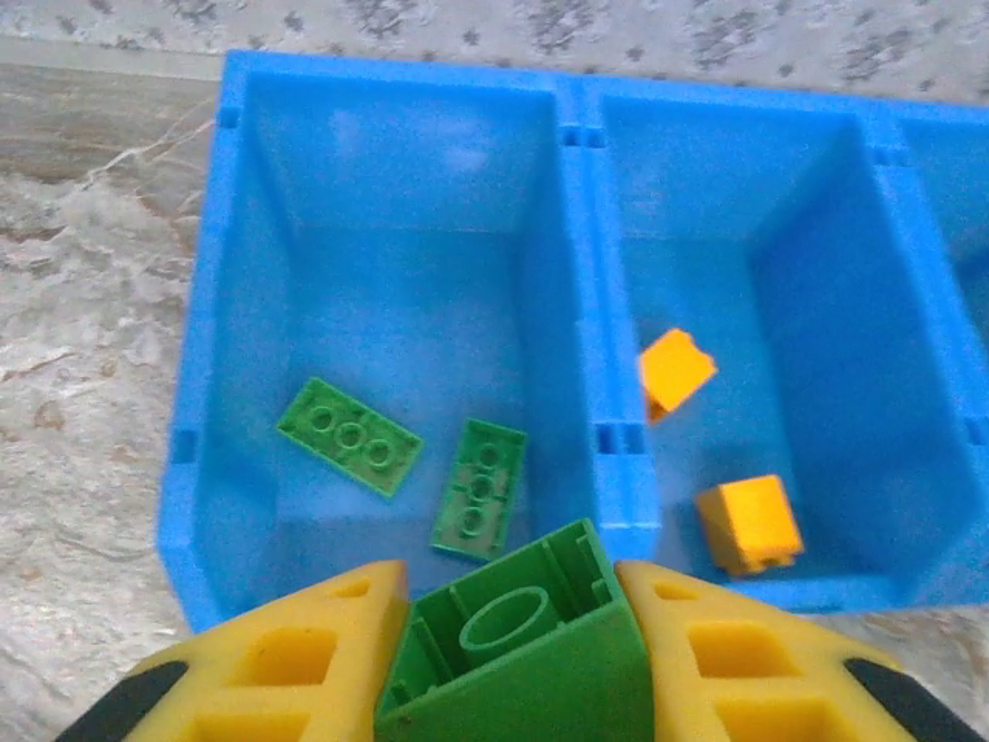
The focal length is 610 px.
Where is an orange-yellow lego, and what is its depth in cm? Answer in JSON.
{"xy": [674, 370], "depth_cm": 31.8}
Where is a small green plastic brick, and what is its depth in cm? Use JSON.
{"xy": [373, 449], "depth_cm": 29.4}
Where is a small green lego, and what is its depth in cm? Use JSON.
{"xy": [527, 650], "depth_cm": 6.5}
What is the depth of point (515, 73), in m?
0.272
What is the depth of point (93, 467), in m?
0.294
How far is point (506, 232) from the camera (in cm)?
36.4
